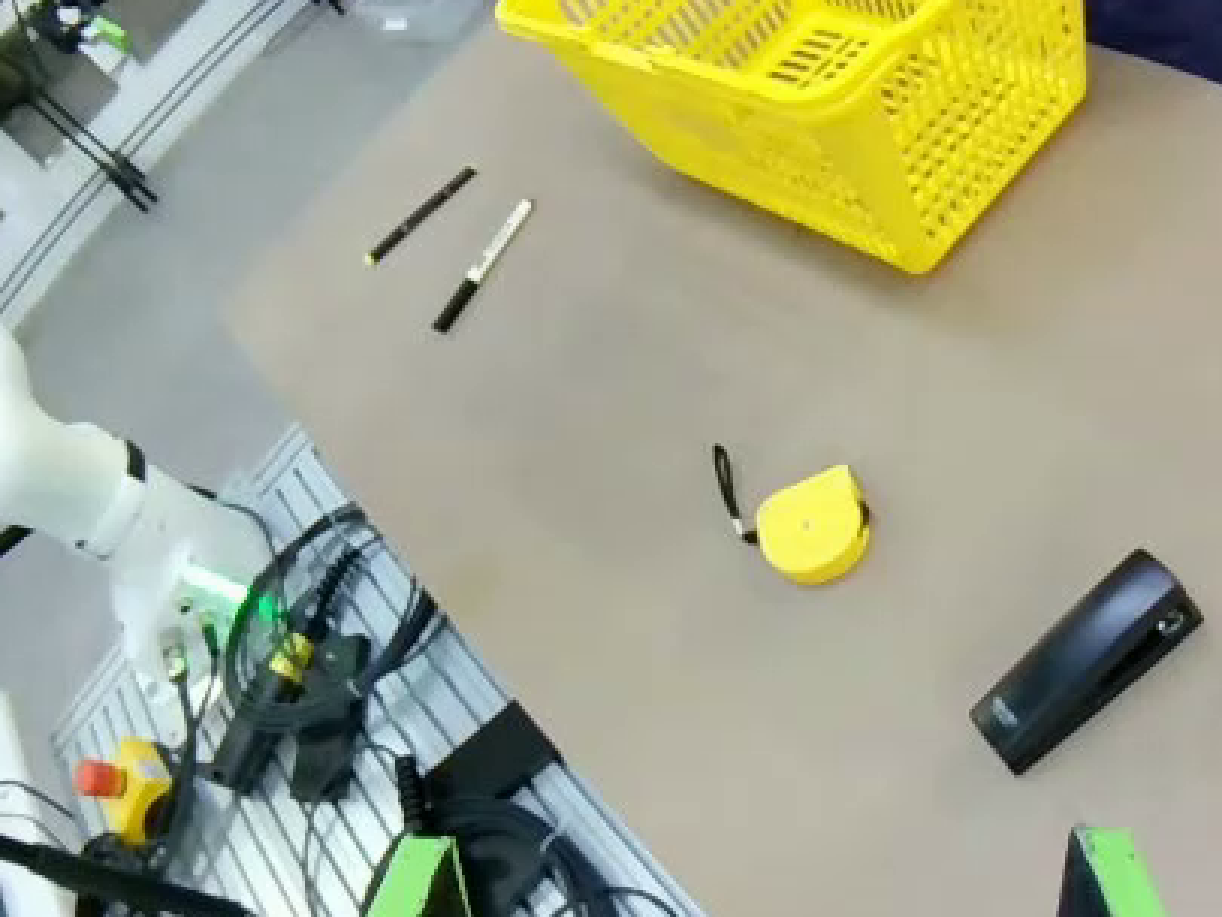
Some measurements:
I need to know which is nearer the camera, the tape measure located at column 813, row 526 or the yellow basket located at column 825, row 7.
Going with the tape measure.
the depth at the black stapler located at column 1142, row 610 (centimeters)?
Around 46.4 cm.
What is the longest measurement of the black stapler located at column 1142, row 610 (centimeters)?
Approximately 11.0 cm.
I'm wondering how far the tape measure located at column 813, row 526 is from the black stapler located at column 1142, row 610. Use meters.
Approximately 0.193 m.
